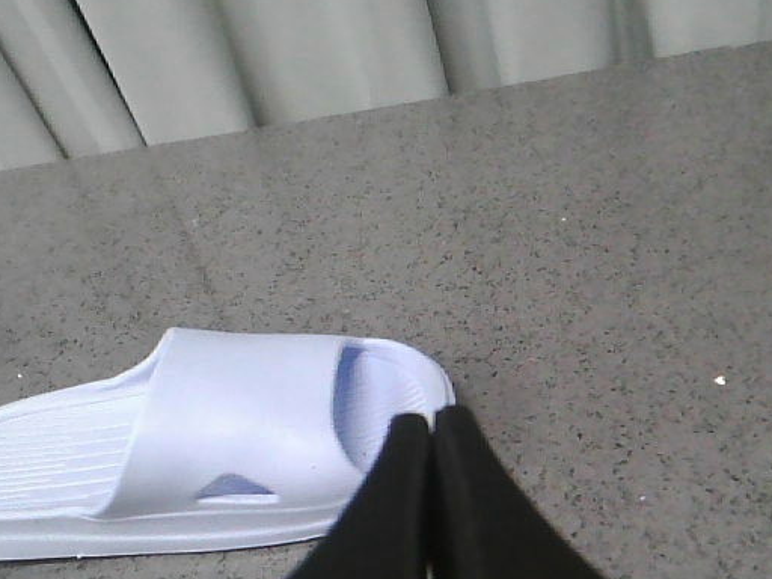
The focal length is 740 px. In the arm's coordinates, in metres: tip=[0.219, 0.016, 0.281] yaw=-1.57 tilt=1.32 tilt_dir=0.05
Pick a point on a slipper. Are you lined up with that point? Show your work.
Slipper: pixel (235, 439)
Going straight down, the gripper lands: below the image
Error right in the image ≈ -0.101 m
Error up in the image ≈ 0.121 m
Image right, in the arm's axes = (cos(yaw), sin(yaw)) = (cos(-1.57), sin(-1.57)) = (0.001, -1.000)
Image up, in the arm's axes = (-sin(yaw), cos(yaw)) = (1.000, 0.001)
Move = error right × image right + error up × image up = -0.101 × (0.001, -1.000) + 0.121 × (1.000, 0.001) = (0.121, 0.101) m
Target = tip + move = (0.219, 0.016) + (0.121, 0.101) = (0.340, 0.117) m
Distance to move = √(0.121² + 0.101²) = 0.158 m
Lined up (within 0.02 m)? 0.158 ≥ 0.02, so no
